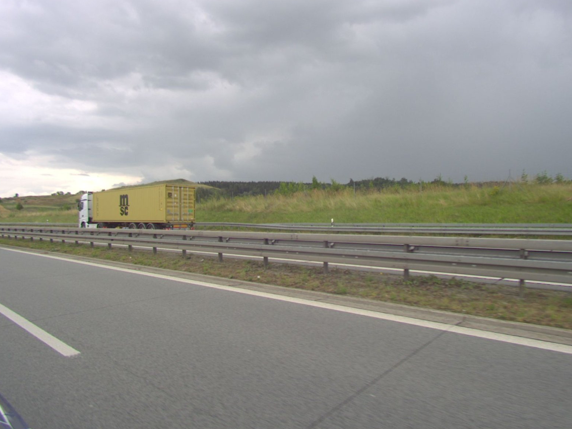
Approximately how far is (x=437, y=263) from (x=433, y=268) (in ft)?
0.33

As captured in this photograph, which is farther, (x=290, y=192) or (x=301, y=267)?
(x=290, y=192)

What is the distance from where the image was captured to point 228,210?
126 feet

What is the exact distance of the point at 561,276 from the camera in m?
5.51

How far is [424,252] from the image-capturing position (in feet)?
24.4

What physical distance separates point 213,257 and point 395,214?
17365 millimetres

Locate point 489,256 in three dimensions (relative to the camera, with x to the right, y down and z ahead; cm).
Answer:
(366, 73, 664)

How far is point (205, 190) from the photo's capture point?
82.1ft

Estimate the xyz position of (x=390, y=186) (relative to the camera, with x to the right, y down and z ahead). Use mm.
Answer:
(8386, -2153, 29525)

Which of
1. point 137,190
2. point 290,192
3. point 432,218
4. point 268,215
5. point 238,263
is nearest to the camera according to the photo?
point 238,263

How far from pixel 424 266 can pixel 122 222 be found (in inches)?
1073

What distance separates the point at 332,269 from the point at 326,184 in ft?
99.4

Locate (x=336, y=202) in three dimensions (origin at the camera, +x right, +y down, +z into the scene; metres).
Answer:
(4.28, -0.97, 31.18)

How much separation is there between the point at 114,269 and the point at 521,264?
10.8 meters

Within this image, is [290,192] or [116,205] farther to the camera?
[290,192]

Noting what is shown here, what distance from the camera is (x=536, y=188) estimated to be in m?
22.6

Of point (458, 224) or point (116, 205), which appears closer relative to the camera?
point (458, 224)

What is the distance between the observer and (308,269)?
9261 millimetres

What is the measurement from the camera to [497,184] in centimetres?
2480

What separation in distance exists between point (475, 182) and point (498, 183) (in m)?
1.37

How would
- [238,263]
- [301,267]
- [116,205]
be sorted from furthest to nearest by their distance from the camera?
[116,205] → [238,263] → [301,267]

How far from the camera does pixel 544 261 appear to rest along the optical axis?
222 inches

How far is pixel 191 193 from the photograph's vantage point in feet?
79.2
